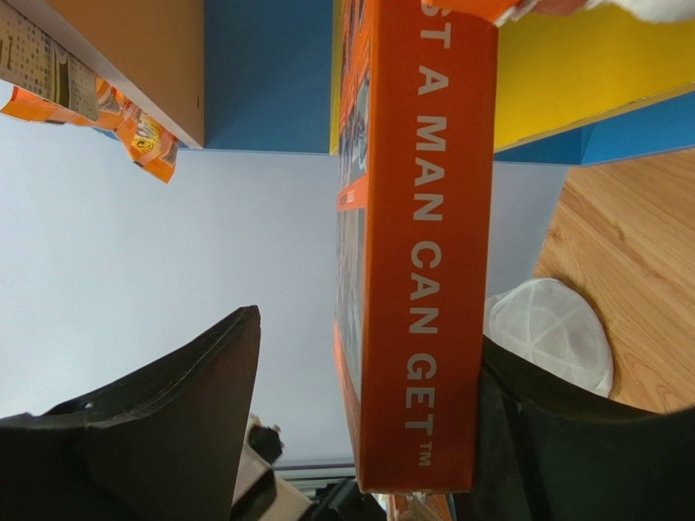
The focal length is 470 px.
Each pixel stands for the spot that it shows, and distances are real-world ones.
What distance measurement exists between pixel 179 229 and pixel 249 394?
1.595 feet

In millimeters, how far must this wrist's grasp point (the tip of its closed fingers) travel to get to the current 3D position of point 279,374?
606

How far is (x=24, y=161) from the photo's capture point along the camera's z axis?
1.674ft

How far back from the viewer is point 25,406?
70.7 cm

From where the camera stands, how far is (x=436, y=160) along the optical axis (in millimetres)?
91

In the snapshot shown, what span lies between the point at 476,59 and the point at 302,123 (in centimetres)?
36.9

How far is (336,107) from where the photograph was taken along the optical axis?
427 millimetres

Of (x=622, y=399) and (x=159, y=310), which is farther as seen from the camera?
(x=159, y=310)

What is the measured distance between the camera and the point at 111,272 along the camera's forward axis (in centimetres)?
59.7

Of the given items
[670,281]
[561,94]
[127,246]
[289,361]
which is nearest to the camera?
[561,94]

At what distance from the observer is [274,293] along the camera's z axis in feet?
2.11

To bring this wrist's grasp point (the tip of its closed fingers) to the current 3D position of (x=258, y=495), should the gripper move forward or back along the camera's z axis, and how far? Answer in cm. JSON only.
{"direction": "forward", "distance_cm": 9.4}

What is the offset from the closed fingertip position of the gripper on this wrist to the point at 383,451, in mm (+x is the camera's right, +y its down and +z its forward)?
(9, 23, -53)

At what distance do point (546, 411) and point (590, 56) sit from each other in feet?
0.91

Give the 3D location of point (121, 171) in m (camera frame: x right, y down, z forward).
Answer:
(-0.260, -0.102, 0.530)

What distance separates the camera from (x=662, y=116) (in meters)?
0.39

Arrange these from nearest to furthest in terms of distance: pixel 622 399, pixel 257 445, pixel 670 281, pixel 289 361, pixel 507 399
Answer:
pixel 507 399 < pixel 257 445 < pixel 670 281 < pixel 622 399 < pixel 289 361

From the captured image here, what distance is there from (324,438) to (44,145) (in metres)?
0.62

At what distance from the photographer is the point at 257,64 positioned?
42.7 cm

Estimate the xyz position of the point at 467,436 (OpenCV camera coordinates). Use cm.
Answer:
(2.4, 3.5, 9.3)

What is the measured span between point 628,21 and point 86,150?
514 mm

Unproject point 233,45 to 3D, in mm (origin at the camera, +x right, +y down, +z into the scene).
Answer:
(-104, -197, 422)

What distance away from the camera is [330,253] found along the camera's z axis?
0.62 meters

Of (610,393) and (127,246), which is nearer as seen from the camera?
(610,393)

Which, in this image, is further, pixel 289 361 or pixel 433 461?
pixel 289 361

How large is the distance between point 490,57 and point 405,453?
8.0cm

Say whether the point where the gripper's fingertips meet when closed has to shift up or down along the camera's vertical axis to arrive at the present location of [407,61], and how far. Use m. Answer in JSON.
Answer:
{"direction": "up", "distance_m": 0.055}
